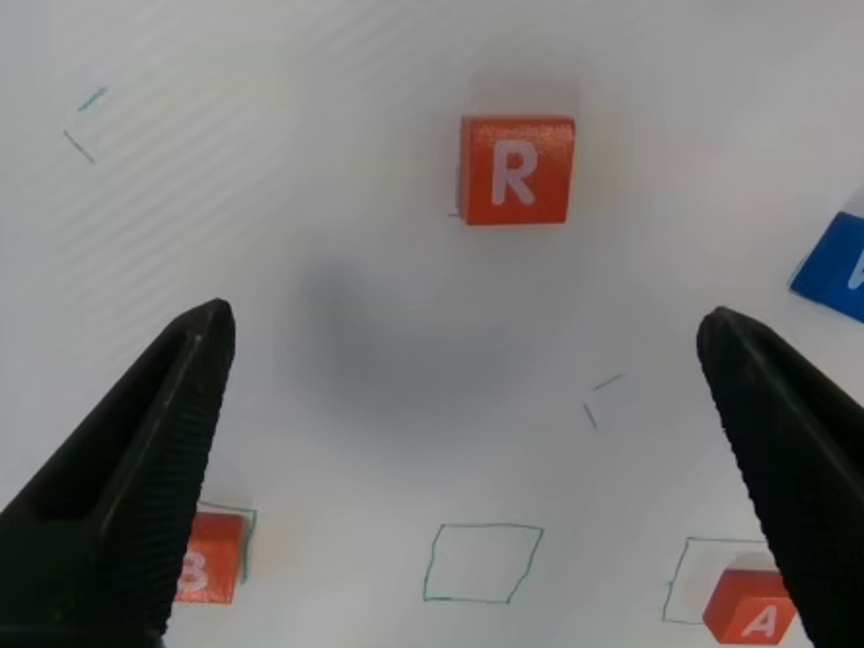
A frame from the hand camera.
Tell me how wide the block at pixel <516, 146> is. In inches, please.
That'd be about 1.2 in.
How far does the block at pixel <516, 146> lie from the point of view of this shot (inches)?
About 6.7 in from the camera.
